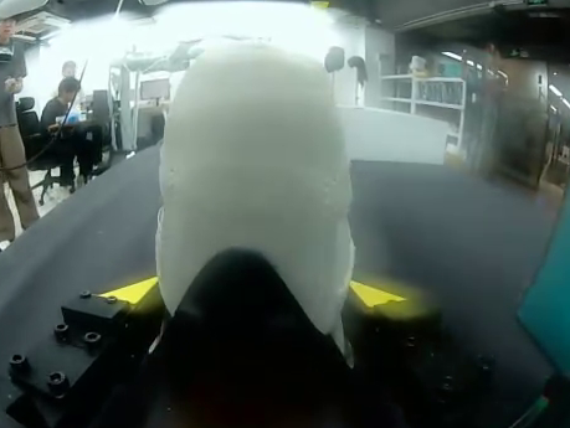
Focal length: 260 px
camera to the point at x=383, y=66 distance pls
428.0 centimeters.
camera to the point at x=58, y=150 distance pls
154.6 centimeters.
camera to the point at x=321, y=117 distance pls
6.7 centimeters.
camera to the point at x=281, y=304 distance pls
6.7 centimeters.
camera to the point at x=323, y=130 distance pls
6.9 centimeters.
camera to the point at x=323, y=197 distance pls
7.2 centimeters.
